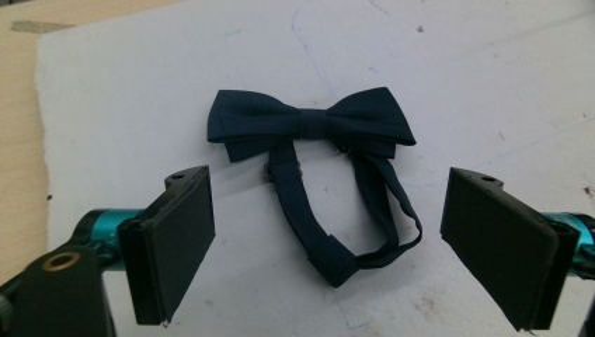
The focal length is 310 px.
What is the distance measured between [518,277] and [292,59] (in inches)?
7.57

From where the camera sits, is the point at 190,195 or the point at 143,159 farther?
the point at 143,159

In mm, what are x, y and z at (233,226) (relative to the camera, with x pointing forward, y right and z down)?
(173, -36, 33)

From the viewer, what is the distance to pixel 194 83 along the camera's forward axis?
211mm

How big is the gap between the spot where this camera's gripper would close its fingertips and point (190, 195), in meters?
0.049

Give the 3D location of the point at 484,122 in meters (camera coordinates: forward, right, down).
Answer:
(0.205, 0.127, -0.031)

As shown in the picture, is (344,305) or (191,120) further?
(191,120)

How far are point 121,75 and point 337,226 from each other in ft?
0.594

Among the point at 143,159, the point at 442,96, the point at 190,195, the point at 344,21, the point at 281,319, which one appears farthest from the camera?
the point at 344,21

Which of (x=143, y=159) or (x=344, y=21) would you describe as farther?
(x=344, y=21)

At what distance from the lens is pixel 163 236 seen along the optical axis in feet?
0.229

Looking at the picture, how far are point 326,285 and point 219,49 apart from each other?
0.583 feet

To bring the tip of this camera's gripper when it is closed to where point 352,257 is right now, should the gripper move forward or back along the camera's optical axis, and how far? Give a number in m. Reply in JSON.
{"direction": "forward", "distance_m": 0.040}

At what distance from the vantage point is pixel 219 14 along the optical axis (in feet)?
0.780

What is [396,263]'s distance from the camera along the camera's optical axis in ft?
0.549

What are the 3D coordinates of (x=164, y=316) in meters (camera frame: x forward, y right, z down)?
(0.071, -0.031, 0.035)

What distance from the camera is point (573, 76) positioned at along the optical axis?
223 mm

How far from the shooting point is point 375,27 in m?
0.237

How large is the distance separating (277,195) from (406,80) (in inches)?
4.93

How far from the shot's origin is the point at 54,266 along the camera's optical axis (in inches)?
2.36

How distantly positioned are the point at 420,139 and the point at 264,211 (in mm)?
111

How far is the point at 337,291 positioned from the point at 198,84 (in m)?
0.160

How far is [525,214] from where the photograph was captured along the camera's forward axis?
0.070 m

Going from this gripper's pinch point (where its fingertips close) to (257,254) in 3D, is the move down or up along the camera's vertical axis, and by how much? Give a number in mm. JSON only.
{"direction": "down", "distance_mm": 40}

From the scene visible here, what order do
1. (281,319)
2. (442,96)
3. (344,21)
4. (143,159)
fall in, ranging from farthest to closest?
1. (344,21)
2. (442,96)
3. (143,159)
4. (281,319)

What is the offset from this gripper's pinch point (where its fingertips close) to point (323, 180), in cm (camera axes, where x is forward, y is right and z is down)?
(7.2, 0.6, 0.0)

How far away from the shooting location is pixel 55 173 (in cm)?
18.1
